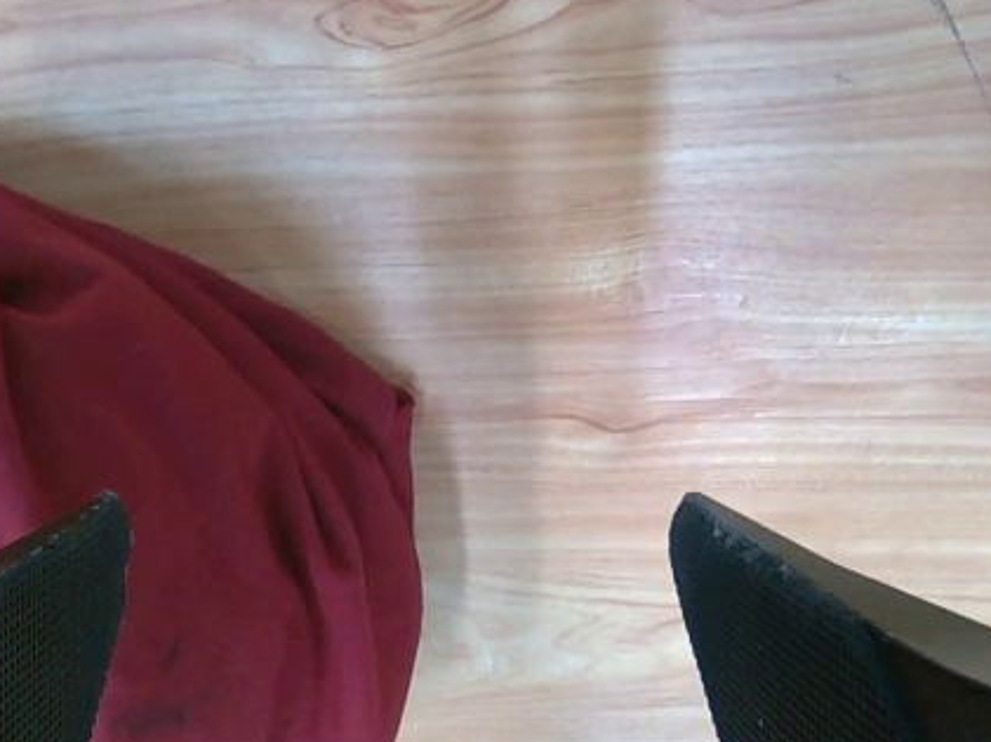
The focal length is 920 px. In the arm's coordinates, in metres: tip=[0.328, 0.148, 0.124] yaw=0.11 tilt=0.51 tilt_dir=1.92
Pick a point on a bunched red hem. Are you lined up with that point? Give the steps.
Bunched red hem: pixel (234, 613)
Going straight down, the gripper lands at: (457, 327)
Error right in the image: about -0.041 m
Error up in the image: about -0.043 m
Image right, in the arm's axes = (cos(yaw), sin(yaw)) = (cos(0.11), sin(0.11)) = (0.994, 0.110)
Image up, in the arm's axes = (-sin(yaw), cos(yaw)) = (-0.110, 0.994)
Move = error right * image right + error up * image up = -0.041 * (0.994, 0.110) + (-0.043) * (-0.110, 0.994) = (-0.036, -0.047) m
Goal = tip + move = (0.328, 0.148) + (-0.036, -0.047) = (0.292, 0.101) m
Length of the move = sqrt((-0.036)^2 + (-0.047)^2) = 0.059 m
Lined up (within 0.02 m)? 0.059 >= 0.02, so no
